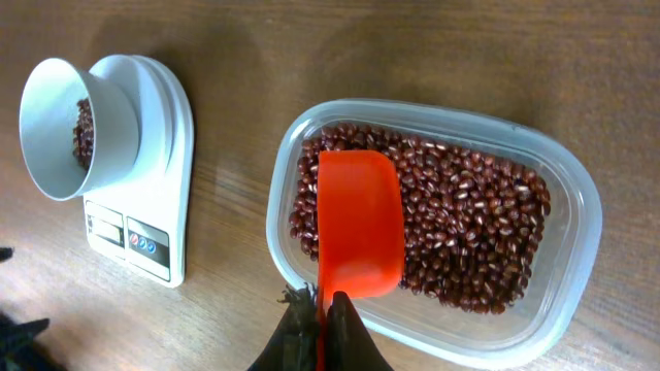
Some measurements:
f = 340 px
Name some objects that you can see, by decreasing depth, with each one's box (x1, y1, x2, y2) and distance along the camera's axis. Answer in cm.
1. white kitchen scale: [84, 55, 194, 288]; 34.5 cm
2. white cup: [20, 58, 139, 201]; 31.2 cm
3. clear plastic container: [267, 100, 602, 369]; 14.4 cm

